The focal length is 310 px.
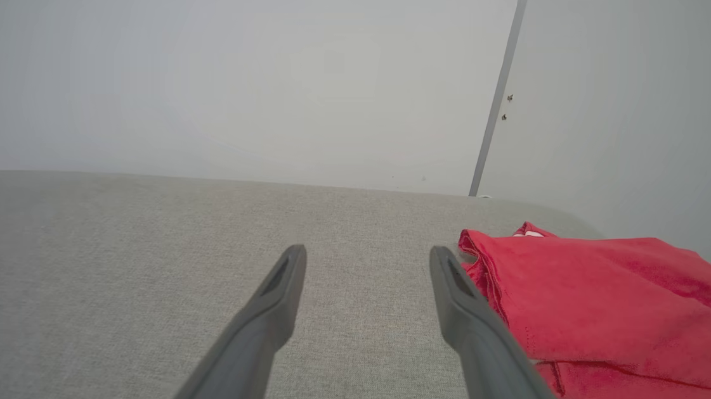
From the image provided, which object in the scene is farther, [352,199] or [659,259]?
[352,199]

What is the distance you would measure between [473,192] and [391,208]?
13.73 inches

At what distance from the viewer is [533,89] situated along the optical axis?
1.940 feet

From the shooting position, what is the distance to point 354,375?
0.665 ft

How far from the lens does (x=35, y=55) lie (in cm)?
56.2

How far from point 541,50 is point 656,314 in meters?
0.508

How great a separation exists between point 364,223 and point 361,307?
120mm

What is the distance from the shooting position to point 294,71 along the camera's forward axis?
1.853 feet

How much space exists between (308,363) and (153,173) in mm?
625

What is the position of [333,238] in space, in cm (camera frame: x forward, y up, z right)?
(32.3, -4.0, -2.3)

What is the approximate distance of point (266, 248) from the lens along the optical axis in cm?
30.3

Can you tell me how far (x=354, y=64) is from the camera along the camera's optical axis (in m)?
0.558

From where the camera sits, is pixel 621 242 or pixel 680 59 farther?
pixel 680 59

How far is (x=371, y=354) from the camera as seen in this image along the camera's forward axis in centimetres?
21.5

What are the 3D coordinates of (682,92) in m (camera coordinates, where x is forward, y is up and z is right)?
(0.574, 0.211, 0.643)

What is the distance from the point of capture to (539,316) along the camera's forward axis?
0.706 feet

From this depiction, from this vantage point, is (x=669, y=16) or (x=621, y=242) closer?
(x=621, y=242)
